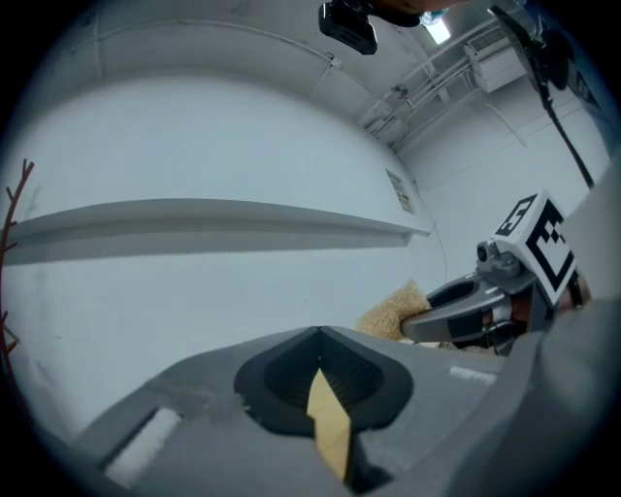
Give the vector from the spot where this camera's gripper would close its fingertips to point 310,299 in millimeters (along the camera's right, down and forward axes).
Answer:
(-17, 194, 603)

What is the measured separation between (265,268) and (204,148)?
0.612 m

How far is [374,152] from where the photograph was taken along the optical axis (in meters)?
1.436

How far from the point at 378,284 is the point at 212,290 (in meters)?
1.052

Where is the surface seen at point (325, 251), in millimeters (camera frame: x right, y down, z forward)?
(80, 9, 850)

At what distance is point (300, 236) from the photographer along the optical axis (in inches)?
30.97

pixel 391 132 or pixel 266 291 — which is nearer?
pixel 266 291

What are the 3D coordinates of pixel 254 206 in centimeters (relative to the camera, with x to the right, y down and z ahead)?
(-23.3, -18.1, 56.1)

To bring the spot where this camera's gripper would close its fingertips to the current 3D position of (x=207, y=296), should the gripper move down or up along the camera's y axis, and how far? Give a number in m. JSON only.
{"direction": "down", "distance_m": 0.126}

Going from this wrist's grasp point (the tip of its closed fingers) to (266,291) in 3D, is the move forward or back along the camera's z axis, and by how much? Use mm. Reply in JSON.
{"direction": "forward", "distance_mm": 504}

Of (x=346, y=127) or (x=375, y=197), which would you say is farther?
(x=346, y=127)

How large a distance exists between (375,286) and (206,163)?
122.2cm

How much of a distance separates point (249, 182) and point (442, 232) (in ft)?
7.467

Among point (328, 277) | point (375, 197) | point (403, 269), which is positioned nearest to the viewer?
point (328, 277)

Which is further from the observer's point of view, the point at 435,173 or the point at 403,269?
the point at 435,173

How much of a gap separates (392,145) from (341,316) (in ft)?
8.854

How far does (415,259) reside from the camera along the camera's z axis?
142.9 cm

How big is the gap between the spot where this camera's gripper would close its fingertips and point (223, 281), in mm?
563

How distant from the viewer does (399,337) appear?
130 millimetres

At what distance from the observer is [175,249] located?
1.500ft

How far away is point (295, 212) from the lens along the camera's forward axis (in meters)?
0.674

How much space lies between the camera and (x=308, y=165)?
2.508ft

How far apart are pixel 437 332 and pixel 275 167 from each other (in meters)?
0.776

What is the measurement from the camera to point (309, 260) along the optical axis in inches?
30.44

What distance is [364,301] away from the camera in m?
0.907

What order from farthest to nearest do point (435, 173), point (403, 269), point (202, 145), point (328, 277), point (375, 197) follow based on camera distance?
point (435, 173), point (403, 269), point (375, 197), point (328, 277), point (202, 145)

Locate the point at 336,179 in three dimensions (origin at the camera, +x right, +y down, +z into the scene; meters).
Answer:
(0.153, -0.449, 0.858)
